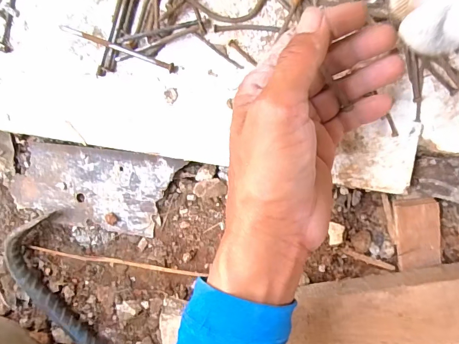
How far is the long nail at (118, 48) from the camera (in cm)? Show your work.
Endpoints: (62, 26), (176, 70)
Actual size ≈ 9.9 cm
Size in the image = √((176 - 62)² + (70 - 26)²) = 122 px
Focal length ≈ 370 px
Depth = focal length · actual size / size in the image = 370 · 9.9 / 122 = 30.0 cm
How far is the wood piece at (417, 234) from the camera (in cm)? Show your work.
Endpoints: (415, 198), (421, 267)
Actual size ≈ 6.1 cm
Size in the image = √((421 - 415)² + (267 - 198)²) = 69 px
Depth = focal length · actual size / size in the image = 370 · 6.1 / 69 = 32.7 cm
